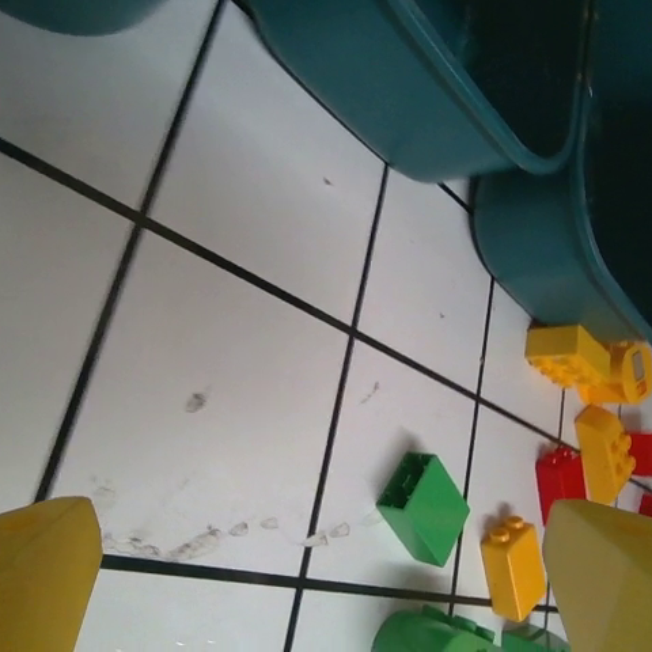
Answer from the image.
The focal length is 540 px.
If you stood behind the lens, would the yellow brick at (605, 442) be on your right compared to the green brick at (423, 508)?
=> Yes.
Going to the yellow brick at (605, 442) after the green brick at (423, 508), would the gripper head right or left?
=> Right.
